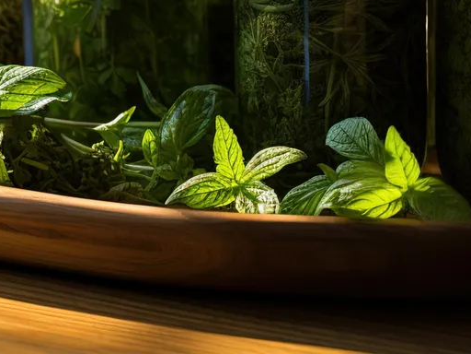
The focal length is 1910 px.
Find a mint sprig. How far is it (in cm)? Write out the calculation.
Location: (373, 181)
Opposite edges: (294, 187), (465, 198)
Span in the image = sqrt((465 - 294)**2 + (198 - 187)**2) = 171 px
Real span ~ 7.4 cm
Depth = focal length * real span / span in the image = 1910 * 7.4 / 171 = 82.7 cm
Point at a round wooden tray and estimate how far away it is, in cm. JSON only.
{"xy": [232, 236], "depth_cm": 81.7}
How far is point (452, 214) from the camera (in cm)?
82.6
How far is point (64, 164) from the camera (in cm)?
88.6
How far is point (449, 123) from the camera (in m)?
0.88
